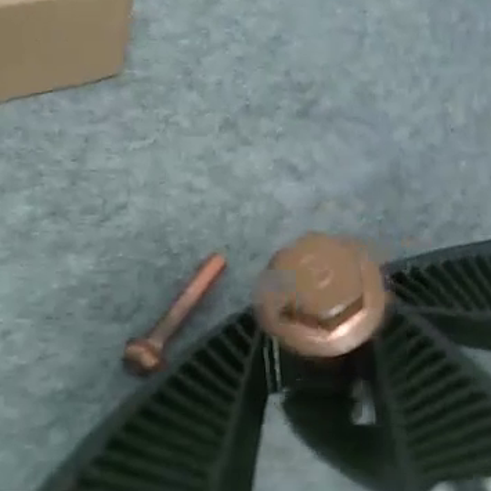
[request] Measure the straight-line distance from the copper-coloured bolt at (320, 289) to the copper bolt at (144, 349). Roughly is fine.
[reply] 0.19 m
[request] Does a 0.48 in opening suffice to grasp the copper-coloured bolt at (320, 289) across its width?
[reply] no
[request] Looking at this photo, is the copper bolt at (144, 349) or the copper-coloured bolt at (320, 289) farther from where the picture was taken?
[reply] the copper bolt
